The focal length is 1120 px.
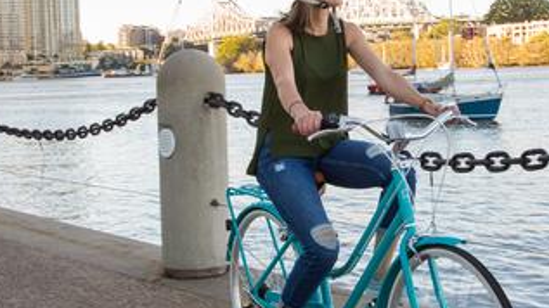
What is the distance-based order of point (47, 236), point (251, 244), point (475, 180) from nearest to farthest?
1. point (251, 244)
2. point (47, 236)
3. point (475, 180)

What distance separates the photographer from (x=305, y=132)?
329 centimetres

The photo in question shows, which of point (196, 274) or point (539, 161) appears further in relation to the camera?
point (196, 274)

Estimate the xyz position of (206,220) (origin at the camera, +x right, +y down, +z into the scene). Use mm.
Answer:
(-383, 380, 6409)

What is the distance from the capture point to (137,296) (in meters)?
5.89

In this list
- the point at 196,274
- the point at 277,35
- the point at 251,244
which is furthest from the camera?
the point at 196,274

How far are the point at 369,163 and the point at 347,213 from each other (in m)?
13.2

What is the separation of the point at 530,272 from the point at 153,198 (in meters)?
8.95

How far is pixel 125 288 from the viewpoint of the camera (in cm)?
613

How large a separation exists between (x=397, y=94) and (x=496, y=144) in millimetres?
39735

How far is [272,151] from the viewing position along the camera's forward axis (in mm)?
3813

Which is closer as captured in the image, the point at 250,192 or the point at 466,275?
the point at 466,275

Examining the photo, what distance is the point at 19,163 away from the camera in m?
29.0

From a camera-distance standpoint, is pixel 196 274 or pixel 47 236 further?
pixel 47 236

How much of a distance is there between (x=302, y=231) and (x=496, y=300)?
848 millimetres

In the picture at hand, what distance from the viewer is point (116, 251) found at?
727cm

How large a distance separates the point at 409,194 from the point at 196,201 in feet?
10.4

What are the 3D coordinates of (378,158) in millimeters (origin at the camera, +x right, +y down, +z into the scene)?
(332, 14, 3581)

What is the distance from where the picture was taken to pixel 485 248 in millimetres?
13479

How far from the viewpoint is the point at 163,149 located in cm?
645

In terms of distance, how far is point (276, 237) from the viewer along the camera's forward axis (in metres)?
4.28

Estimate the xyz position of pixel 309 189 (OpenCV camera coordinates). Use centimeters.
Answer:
(11, 12, 369)

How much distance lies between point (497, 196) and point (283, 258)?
16.2 meters
